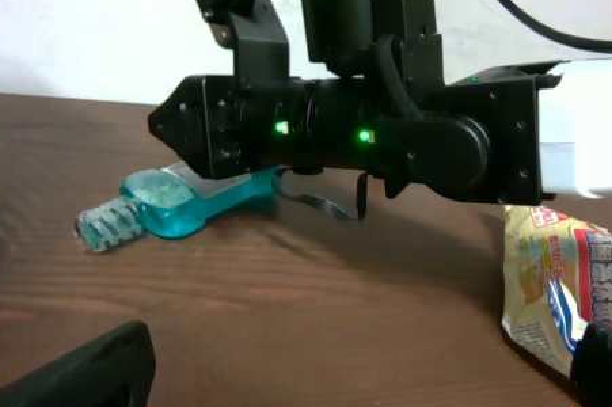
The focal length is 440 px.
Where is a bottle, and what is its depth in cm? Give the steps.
Pixel: (170, 200)
Edges: (75, 224), (270, 179)
Size in the image = sqrt((270 - 75)**2 + (224 - 179)**2) = 200 px
Actual size ~ 16.3 cm
Depth = focal length * actual size / size in the image = 440 * 16.3 / 200 = 35.9 cm
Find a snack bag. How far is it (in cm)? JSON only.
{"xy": [565, 250], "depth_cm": 34.6}
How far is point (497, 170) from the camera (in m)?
0.209
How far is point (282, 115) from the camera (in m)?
0.273
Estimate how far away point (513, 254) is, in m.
0.367
